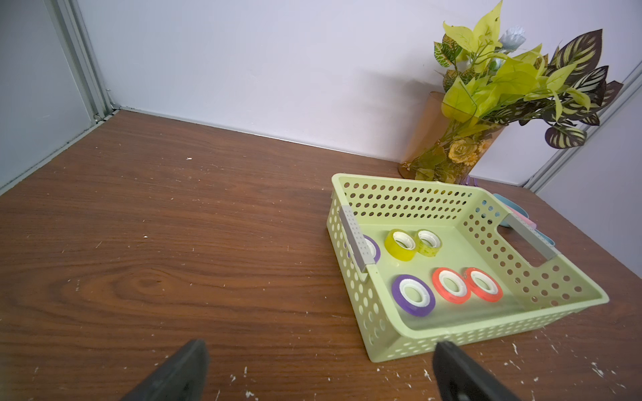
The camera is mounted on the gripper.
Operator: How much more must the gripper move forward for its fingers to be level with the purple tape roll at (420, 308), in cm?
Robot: Around 14.2 centimeters to go.
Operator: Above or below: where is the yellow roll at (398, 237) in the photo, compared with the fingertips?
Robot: The yellow roll at (398, 237) appears above the fingertips in the photo.
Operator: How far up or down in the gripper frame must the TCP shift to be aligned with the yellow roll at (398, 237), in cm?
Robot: The up/down move of the end effector in its own frame that lines it up with the yellow roll at (398, 237) is 10.6 centimeters down.
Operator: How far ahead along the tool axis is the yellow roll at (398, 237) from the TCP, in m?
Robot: 0.251 meters or so.
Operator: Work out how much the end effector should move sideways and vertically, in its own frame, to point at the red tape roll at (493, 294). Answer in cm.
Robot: You'd move 25.5 centimeters to the right and 15.8 centimeters down.
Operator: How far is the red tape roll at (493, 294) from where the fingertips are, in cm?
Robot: My estimate: 35.3 centimeters.
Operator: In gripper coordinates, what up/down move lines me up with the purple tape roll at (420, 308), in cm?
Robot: Move the gripper 13.5 centimeters down.
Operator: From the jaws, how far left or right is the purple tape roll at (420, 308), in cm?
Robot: Just about 12.4 centimeters to the right.
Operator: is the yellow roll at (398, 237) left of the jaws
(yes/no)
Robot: no
